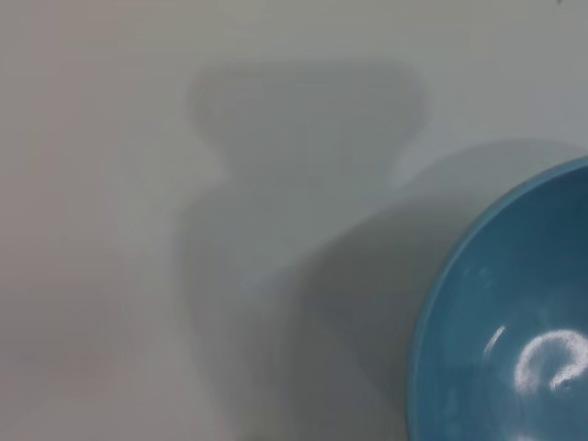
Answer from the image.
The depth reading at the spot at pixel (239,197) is 234mm.
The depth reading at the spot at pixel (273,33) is 249mm.
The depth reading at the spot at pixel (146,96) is 245mm.
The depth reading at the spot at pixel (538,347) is 212mm.
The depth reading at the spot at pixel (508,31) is 245mm.
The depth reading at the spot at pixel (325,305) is 224mm.
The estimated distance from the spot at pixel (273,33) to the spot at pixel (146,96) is 62mm.
